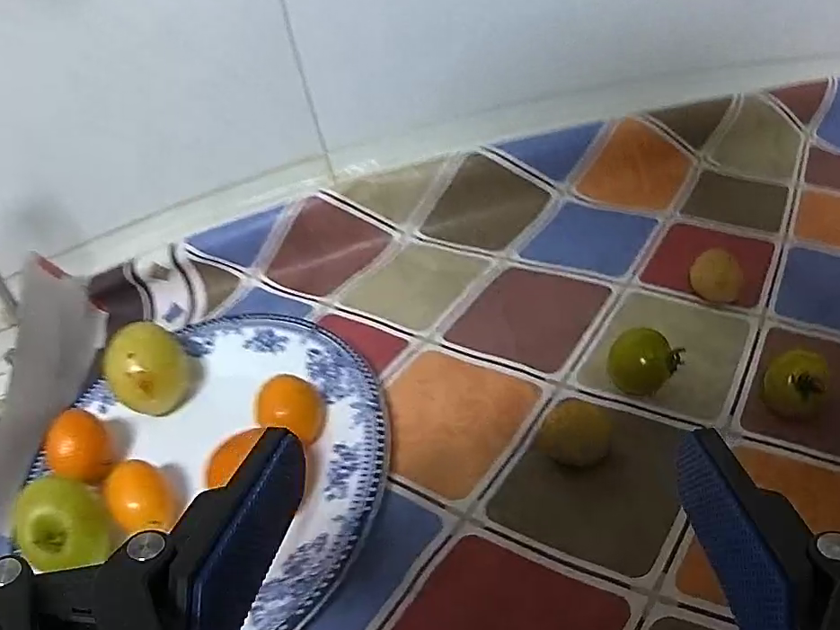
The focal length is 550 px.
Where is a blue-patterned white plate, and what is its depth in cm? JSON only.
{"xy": [238, 351], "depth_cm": 28.3}
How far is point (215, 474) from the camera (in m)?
0.185
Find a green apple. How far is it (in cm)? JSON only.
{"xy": [58, 518], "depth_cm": 16.4}
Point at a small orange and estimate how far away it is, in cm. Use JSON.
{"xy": [79, 445], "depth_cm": 20.7}
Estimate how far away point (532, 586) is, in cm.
16.9
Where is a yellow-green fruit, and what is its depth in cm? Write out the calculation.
Location: (573, 437)
Opposite edges: (561, 464), (591, 404)
Apparent span = sqrt((591 - 561)^2 + (464 - 404)^2) = 67 px
Actual span ≈ 2.5 cm
Distance from the camera = focal length * actual span / apparent span = 550 * 2.5 / 67 = 20.5 cm
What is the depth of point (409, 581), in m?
0.176
